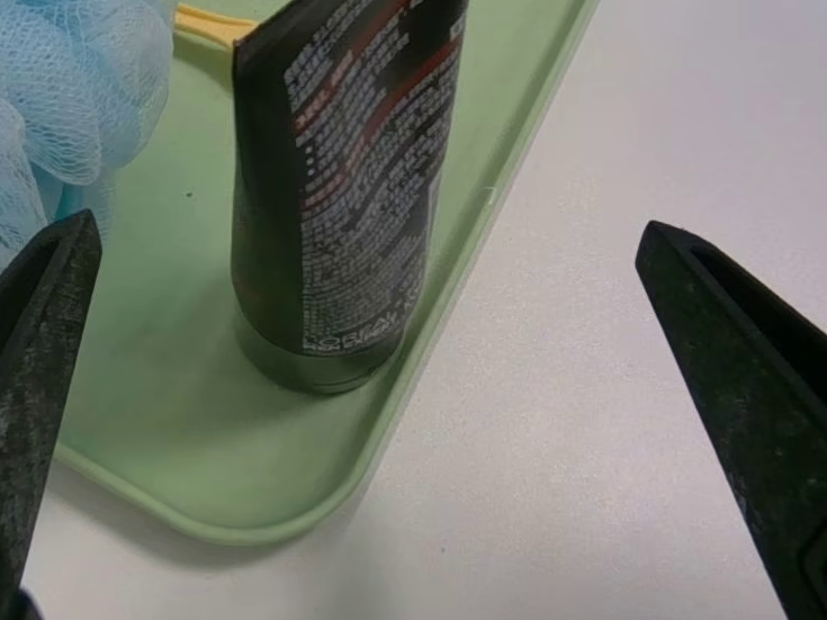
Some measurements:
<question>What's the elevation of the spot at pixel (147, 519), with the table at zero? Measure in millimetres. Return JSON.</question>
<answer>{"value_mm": 0}</answer>
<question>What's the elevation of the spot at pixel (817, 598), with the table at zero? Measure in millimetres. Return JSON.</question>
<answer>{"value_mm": 113}</answer>
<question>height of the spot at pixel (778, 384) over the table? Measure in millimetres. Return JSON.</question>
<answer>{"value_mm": 120}</answer>
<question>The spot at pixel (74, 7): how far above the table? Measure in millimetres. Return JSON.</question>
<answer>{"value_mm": 84}</answer>
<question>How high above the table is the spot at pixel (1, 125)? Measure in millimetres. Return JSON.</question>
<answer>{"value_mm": 83}</answer>
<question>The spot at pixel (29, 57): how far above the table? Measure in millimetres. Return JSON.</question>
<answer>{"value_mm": 85}</answer>
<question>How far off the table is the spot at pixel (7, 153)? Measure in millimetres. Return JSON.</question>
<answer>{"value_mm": 78}</answer>
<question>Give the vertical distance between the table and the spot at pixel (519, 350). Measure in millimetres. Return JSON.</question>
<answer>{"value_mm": 0}</answer>
